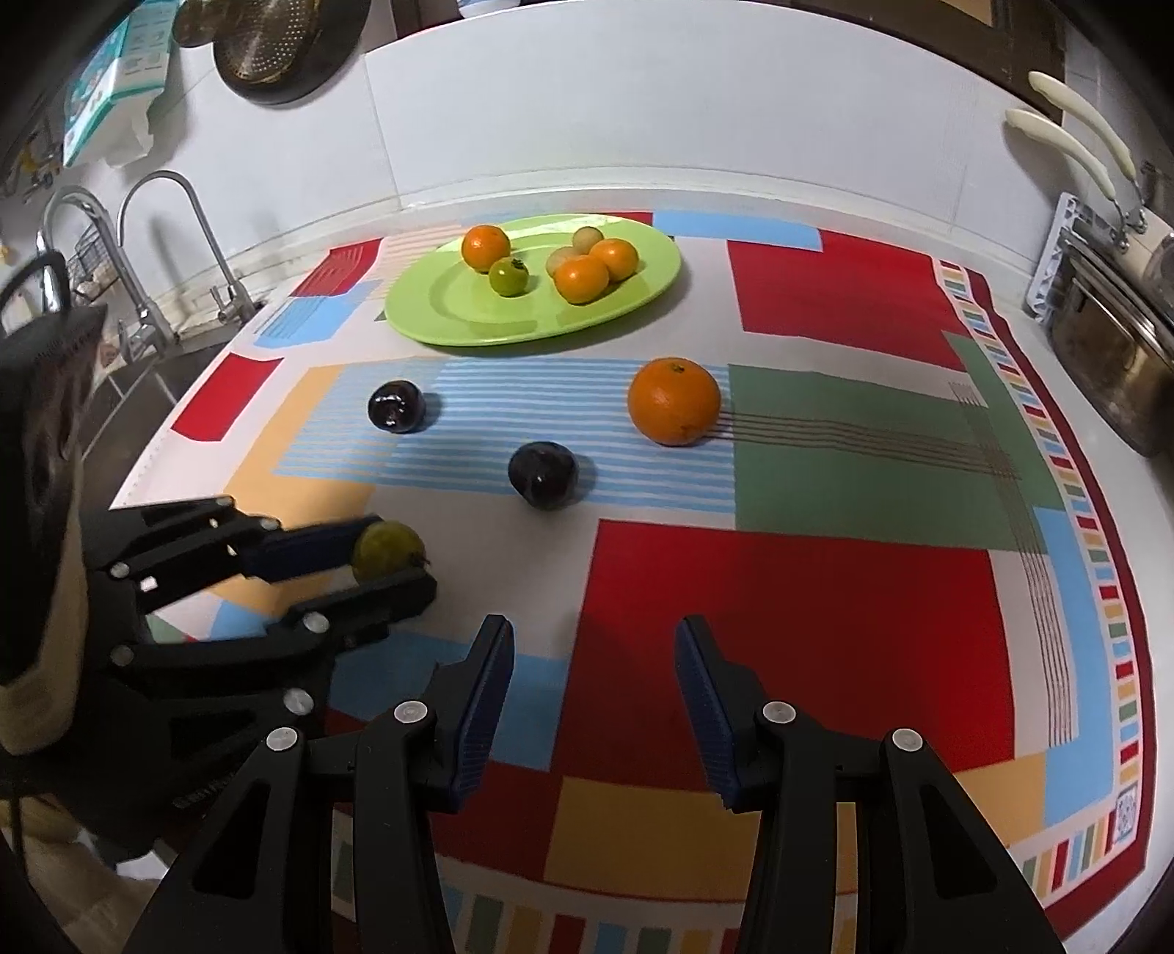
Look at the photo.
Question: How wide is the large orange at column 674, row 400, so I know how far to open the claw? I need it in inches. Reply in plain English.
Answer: To fit around the large orange at column 674, row 400, the fingers should spread 1.6 inches.

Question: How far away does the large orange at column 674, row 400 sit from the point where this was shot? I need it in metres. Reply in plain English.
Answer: From the viewpoint of this photo, the large orange at column 674, row 400 is 0.181 metres away.

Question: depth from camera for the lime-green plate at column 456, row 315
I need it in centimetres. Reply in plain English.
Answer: The range from the camera to the lime-green plate at column 456, row 315 is 28.2 centimetres.

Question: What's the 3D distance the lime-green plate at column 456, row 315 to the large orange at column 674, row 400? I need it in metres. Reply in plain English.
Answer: The lime-green plate at column 456, row 315 and the large orange at column 674, row 400 sit about 0.185 metres from each other.

